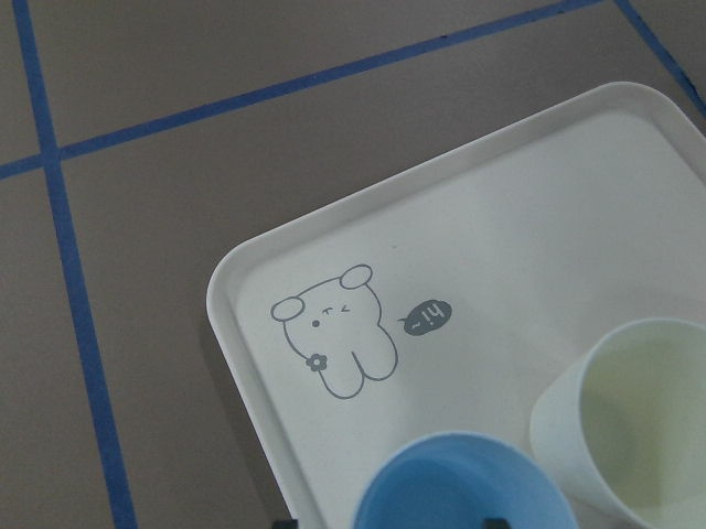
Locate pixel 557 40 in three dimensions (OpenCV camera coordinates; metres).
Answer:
(0.139, -0.156, 0.350)

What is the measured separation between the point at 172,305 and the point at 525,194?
0.211 m

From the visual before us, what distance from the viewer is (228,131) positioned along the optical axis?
318mm

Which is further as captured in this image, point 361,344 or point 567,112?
point 567,112

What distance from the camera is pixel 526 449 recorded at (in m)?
0.253

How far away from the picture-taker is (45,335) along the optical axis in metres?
0.270

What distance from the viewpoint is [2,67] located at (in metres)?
0.333

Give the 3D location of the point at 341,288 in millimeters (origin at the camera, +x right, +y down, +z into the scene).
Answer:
(-7, 11, 281)

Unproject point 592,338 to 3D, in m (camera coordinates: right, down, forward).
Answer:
(0.127, 0.038, 0.273)

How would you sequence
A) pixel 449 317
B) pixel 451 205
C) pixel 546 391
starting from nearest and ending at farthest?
pixel 546 391 → pixel 449 317 → pixel 451 205

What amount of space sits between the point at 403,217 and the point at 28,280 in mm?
211

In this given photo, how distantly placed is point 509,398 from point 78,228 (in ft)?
0.833

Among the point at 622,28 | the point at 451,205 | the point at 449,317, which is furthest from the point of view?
the point at 622,28

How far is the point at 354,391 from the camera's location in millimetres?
261

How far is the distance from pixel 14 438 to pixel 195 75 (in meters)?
0.233

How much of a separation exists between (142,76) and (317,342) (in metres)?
0.211

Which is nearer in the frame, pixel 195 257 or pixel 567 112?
pixel 195 257

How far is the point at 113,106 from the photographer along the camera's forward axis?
0.323 meters

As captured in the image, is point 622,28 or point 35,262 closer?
point 35,262

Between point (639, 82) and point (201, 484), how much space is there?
14.13 inches

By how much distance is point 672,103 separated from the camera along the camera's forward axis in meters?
0.316

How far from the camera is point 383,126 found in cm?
32.2

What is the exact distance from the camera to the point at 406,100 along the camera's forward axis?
329 millimetres
